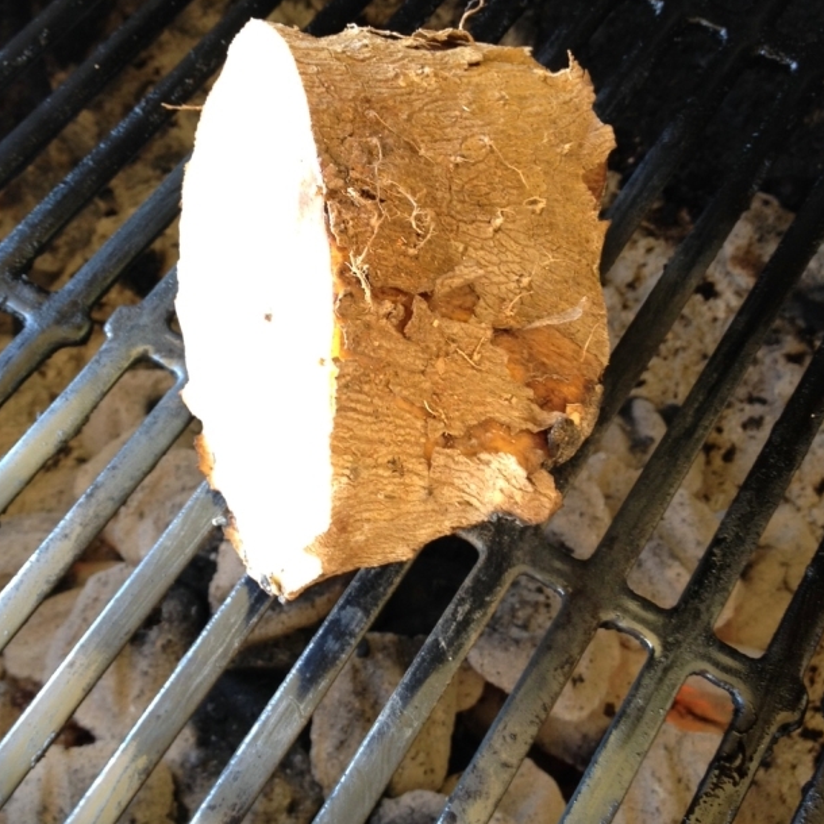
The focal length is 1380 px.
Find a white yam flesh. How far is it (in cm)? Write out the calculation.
Pixel: (262, 304)
Edges: (246, 29), (274, 584)
Size in the image = √((274 − 246)² + (584 − 29)²) = 556 px
Actual size ≈ 12.3 cm
Distance from the camera = focal length × actual size ÷ size in the image = 1380 × 12.3 ÷ 556 = 30.5 cm
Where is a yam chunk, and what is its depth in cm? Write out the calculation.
Pixel: (388, 292)
Edges: (351, 568), (420, 33)
Size in the image = √((420 − 351)² + (568 − 33)²) = 539 px
Actual size ≈ 11.7 cm
Distance from the camera = focal length × actual size ÷ size in the image = 1380 × 11.7 ÷ 539 = 30.0 cm
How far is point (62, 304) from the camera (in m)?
0.369
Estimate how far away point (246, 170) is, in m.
0.307
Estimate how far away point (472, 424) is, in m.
0.300
